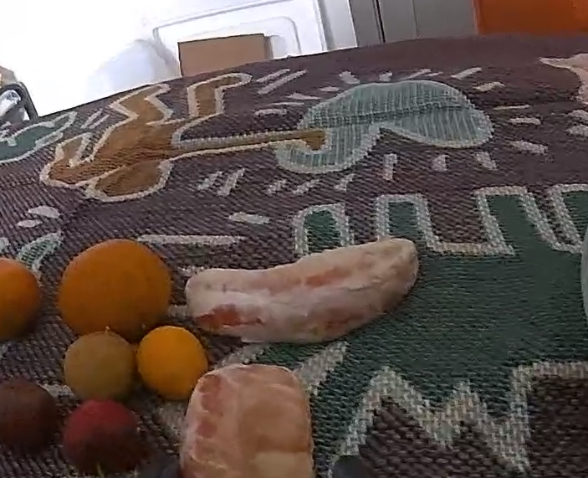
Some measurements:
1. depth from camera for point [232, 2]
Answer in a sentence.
The estimated depth of point [232, 2] from the camera is 158.9 centimetres.
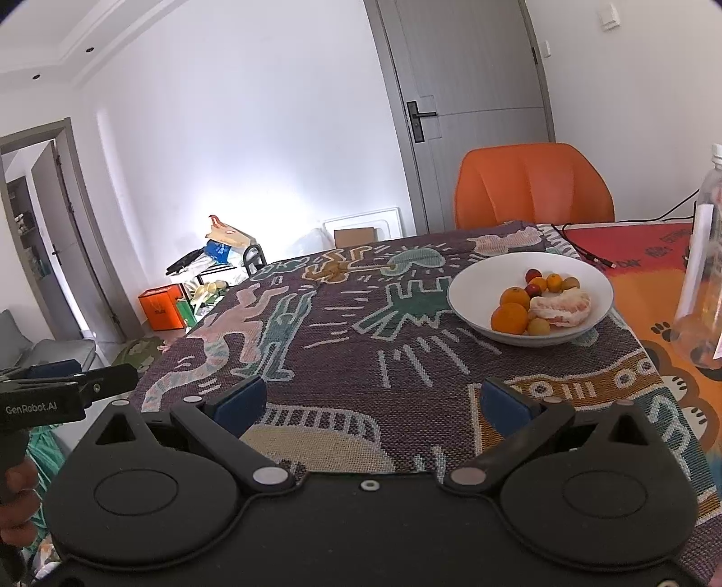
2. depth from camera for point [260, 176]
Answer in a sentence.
The estimated depth of point [260, 176] from the camera is 189.3 centimetres.
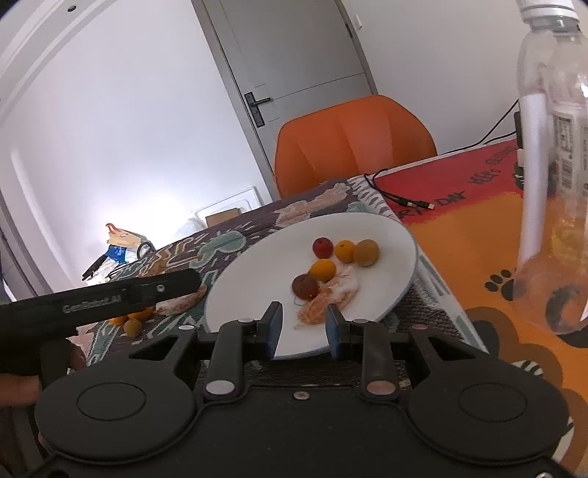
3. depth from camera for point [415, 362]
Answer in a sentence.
The estimated depth of point [415, 362] from the camera is 7.3 centimetres.
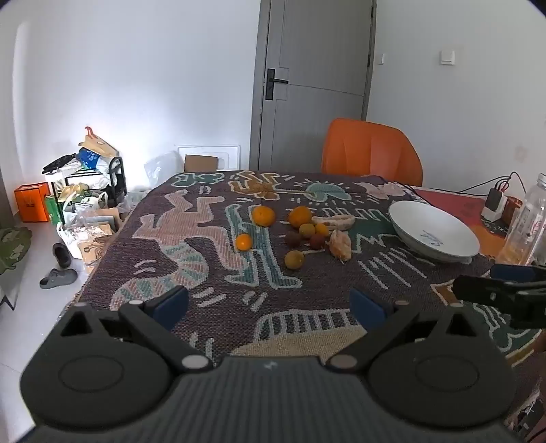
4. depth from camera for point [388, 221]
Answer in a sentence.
The estimated depth of point [388, 221] from the camera is 48.3 centimetres.
